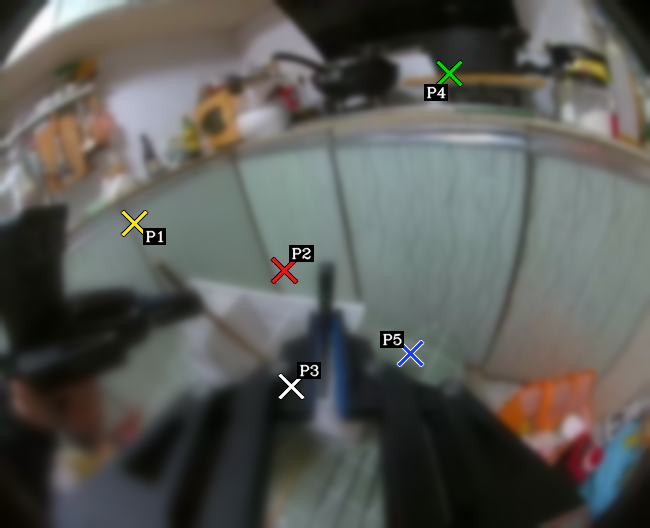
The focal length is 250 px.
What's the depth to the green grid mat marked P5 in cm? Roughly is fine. 35 centimeters.
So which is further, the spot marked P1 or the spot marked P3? The spot marked P1.
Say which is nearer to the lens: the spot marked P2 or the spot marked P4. The spot marked P4.
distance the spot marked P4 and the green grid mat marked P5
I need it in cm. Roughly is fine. 69 centimeters.
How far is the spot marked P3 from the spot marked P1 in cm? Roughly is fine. 80 centimeters.
